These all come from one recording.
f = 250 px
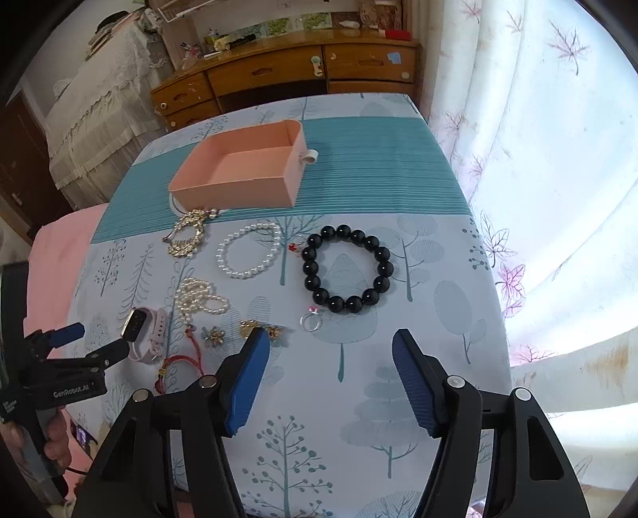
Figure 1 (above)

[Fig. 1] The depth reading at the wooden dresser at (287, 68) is 69 cm.
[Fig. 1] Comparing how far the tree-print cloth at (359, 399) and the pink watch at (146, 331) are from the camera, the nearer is the tree-print cloth.
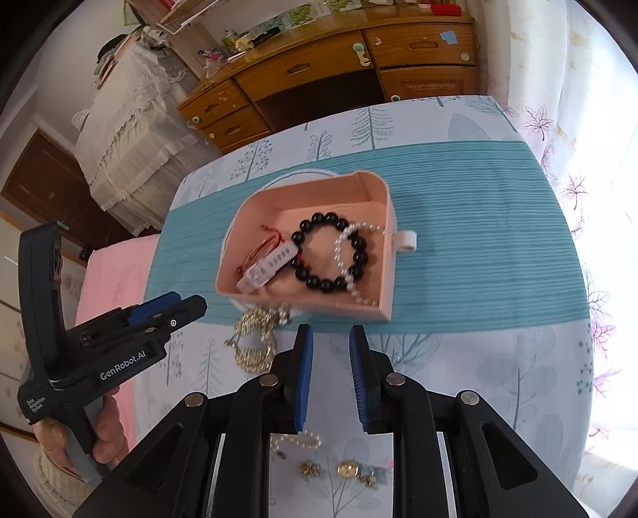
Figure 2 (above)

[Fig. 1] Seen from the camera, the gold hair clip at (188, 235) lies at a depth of 30 cm.
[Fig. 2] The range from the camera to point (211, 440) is 6 cm.
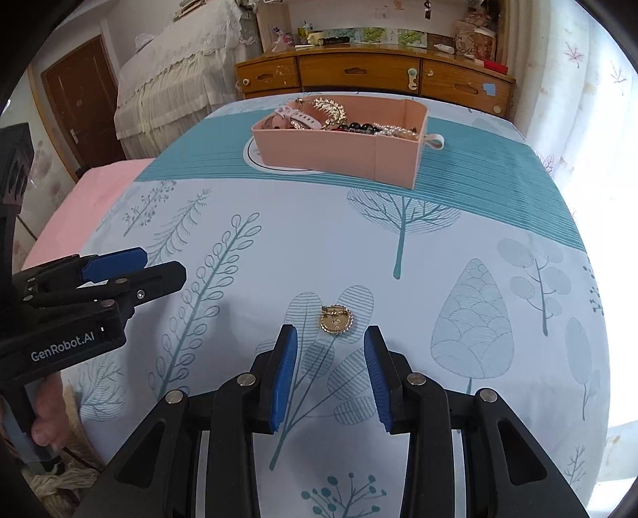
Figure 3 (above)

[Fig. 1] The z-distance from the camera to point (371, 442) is 18 cm.
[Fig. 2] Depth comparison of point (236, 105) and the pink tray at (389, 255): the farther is point (236, 105).
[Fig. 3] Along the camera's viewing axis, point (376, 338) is 10 cm out.
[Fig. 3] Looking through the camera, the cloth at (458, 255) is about 16 cm away.
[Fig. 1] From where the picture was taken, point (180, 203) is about 30 cm away.
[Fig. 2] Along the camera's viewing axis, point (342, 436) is 20 cm out.
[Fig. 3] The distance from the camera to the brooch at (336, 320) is 14 cm.
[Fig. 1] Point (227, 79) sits 73 cm from the camera.
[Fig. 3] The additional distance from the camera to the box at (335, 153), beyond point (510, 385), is 10 cm.
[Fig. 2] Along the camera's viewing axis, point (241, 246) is 28 cm out.
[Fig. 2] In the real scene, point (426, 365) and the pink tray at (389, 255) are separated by 10 cm, point to point.
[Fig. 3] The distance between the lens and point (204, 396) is 7 cm.
